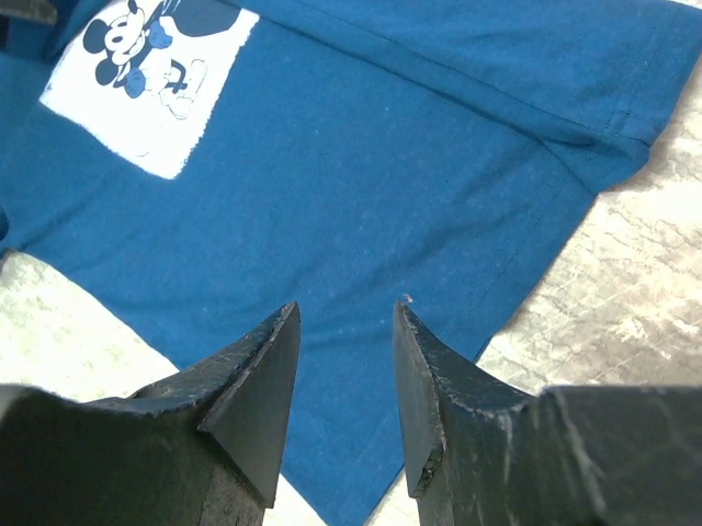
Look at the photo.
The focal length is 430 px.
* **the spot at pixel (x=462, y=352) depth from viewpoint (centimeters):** 26.0
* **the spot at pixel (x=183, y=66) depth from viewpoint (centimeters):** 33.9
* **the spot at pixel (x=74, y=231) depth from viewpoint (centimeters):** 37.3
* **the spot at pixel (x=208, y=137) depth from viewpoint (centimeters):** 33.0
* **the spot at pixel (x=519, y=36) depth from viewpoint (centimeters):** 24.0
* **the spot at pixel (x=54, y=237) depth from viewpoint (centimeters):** 38.0
